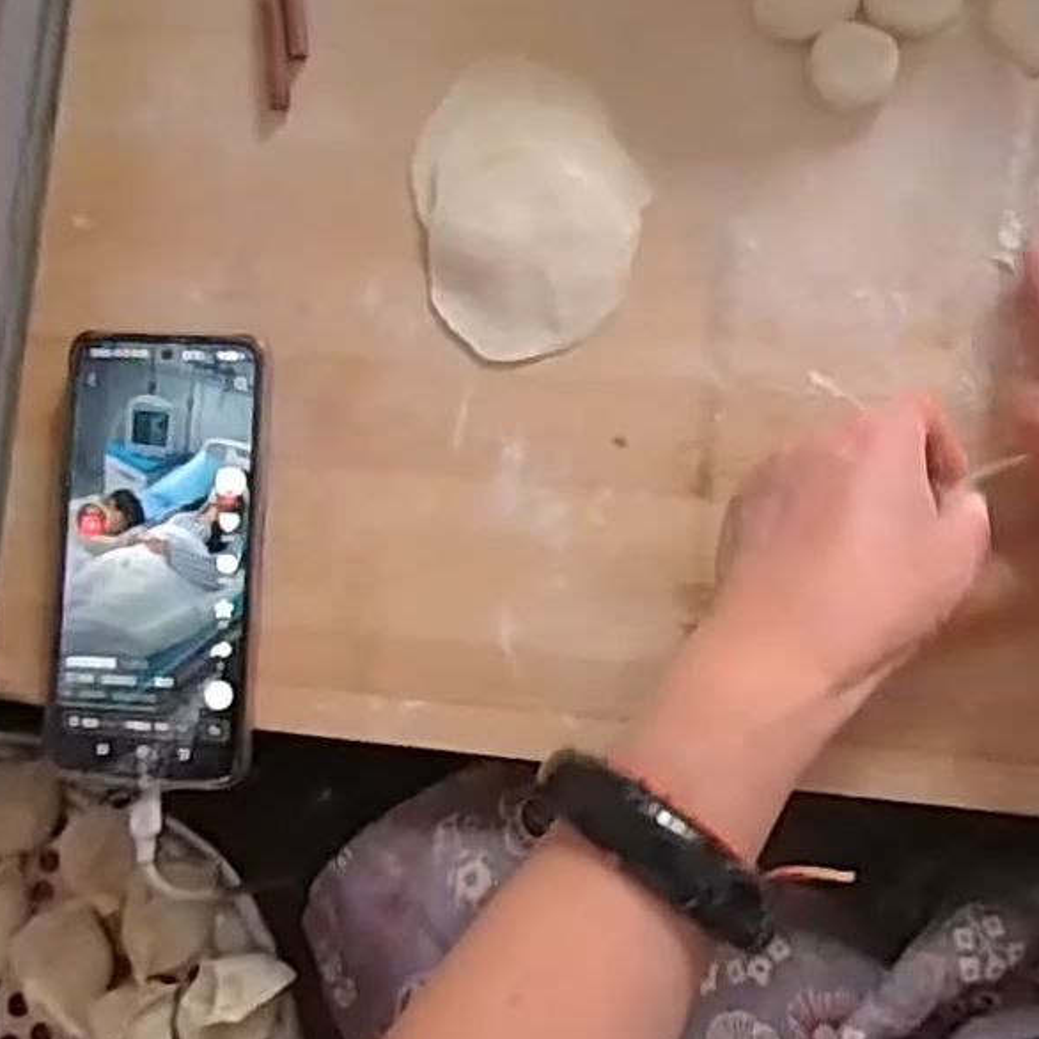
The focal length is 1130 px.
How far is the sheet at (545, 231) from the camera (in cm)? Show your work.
Edge pixels: (524, 61), (524, 365)
True size parallel to the image plane ≈ 11.3 cm
Apparent size = 365 - 61 = 304 px
Distance = focal length × true size / apparent size = 1130 × 11.3 / 304 = 42.0 cm
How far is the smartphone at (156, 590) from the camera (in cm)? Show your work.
Edge pixels: (170, 335), (144, 784)
True size parallel to the image plane ≈ 16.7 cm
Apparent size = √((170 - 144)² + (784 - 335)²) = 450 px
Distance = focal length × true size / apparent size = 1130 × 16.7 / 450 = 41.9 cm
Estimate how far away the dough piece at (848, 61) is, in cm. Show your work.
Edge pixels: (807, 65), (900, 65)
True size parallel to the image plane ≈ 3.4 cm
Apparent size = 900 - 807 = 93 px
Distance = focal length × true size / apparent size = 1130 × 3.4 / 93 = 41.3 cm
